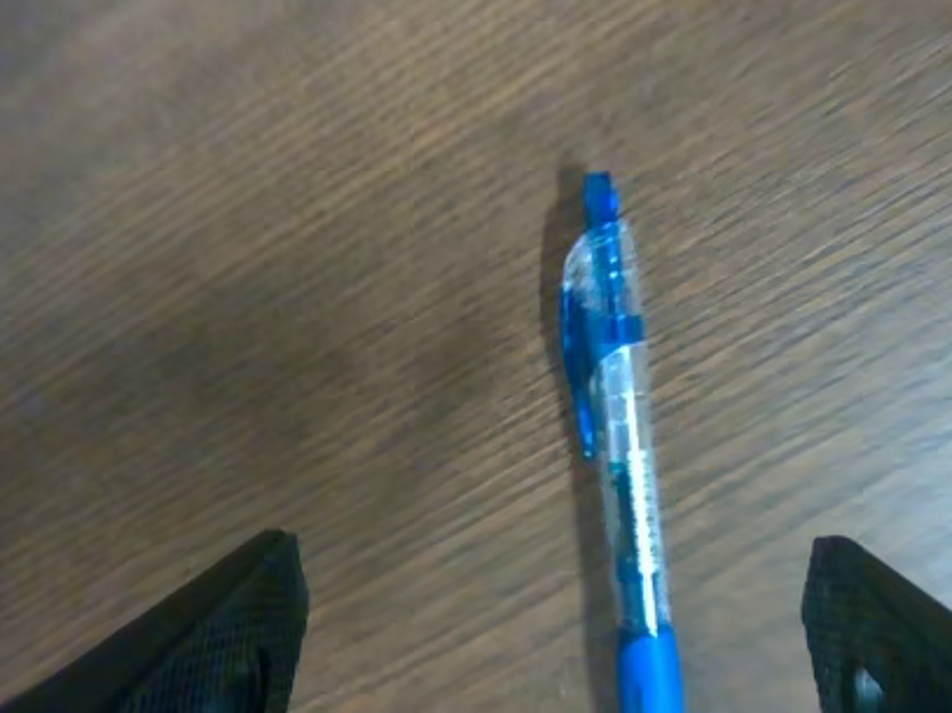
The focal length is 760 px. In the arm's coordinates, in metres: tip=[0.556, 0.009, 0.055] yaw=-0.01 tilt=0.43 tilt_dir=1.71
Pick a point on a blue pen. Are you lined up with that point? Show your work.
Blue pen: pixel (602, 337)
Where the gripper would land: (578, 459)
Gap right in the image ≈ 0.005 m
Gap up in the image ≈ 0.025 m
Image right, in the arm's axes = (cos(yaw), sin(yaw)) = (cos(-0.01), sin(-0.01)) = (1.000, -0.010)
Image up, in the arm's axes = (-sin(yaw), cos(yaw)) = (0.010, 1.000)
Move = gap right × image right + gap up × image up = 0.005 × (1.000, -0.010) + 0.025 × (0.010, 1.000) = (0.005, 0.025) m
Target = tip + move = (0.556, 0.009) + (0.005, 0.025) = (0.561, 0.034) m
Distance to move = √(0.005² + 0.025²) = 0.025 m
Lined up (within 0.02 m)? 0.025 ≥ 0.02, so no
